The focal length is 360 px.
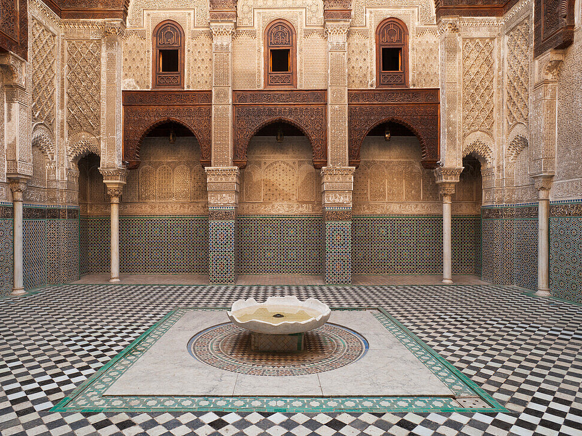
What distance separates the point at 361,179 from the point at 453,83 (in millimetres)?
2524

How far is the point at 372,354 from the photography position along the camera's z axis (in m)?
3.23

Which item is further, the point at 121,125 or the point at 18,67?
the point at 121,125

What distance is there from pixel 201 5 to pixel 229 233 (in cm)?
459

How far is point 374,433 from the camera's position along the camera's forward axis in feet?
6.89

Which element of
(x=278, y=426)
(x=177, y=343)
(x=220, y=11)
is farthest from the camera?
(x=220, y=11)

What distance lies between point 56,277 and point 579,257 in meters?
8.65

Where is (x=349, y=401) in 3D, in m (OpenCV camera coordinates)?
(0.38, 1.22, 2.42)

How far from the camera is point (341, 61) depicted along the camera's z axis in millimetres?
6959

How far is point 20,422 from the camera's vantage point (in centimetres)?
213

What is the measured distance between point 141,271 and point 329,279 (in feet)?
13.6

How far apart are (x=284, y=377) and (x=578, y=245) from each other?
5061 millimetres

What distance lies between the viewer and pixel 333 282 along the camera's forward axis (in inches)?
274

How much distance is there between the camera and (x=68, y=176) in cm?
685

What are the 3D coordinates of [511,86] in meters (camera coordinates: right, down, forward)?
(3.95, -2.37, 6.69)

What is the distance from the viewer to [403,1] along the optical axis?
737 cm

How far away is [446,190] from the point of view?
23.4 ft

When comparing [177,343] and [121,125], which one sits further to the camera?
[121,125]

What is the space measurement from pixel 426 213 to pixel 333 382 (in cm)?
620

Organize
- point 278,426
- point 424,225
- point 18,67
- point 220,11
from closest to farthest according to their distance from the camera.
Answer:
point 278,426 → point 18,67 → point 220,11 → point 424,225

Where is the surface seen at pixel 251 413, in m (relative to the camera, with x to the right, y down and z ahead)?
(-0.25, 1.23, 2.27)

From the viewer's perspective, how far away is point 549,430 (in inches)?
85.5

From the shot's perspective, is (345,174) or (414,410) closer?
(414,410)
